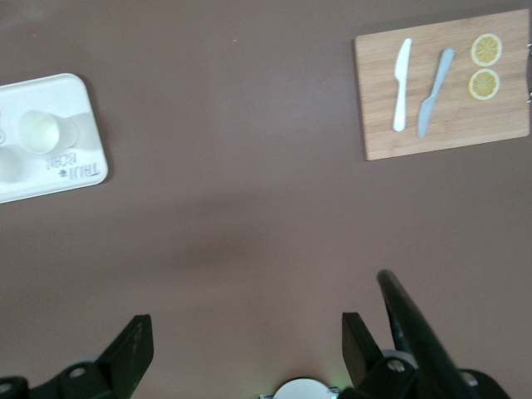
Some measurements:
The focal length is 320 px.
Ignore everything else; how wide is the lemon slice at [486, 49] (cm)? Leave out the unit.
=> 5.4
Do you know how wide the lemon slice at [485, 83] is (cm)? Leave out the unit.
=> 5.9
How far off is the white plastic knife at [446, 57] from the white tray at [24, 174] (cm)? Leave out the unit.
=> 87.5
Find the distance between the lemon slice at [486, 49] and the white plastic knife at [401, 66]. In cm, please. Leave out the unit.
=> 16.5
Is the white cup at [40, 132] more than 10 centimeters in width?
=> No
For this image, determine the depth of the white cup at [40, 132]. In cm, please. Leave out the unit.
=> 64.2
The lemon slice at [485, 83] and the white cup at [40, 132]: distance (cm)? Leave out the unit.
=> 88.8
